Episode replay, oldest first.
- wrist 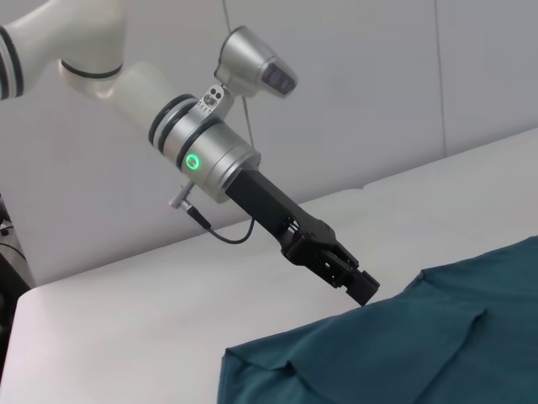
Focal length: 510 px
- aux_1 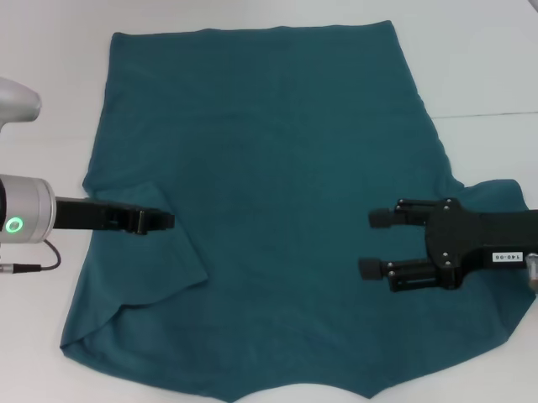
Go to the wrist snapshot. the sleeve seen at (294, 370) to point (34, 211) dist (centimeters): 50
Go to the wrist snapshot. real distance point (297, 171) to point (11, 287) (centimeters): 130
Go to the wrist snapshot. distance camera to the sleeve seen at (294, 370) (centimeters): 49
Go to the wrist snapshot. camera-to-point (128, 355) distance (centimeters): 57
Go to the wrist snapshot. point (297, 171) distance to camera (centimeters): 91
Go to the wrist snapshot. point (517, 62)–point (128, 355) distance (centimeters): 88
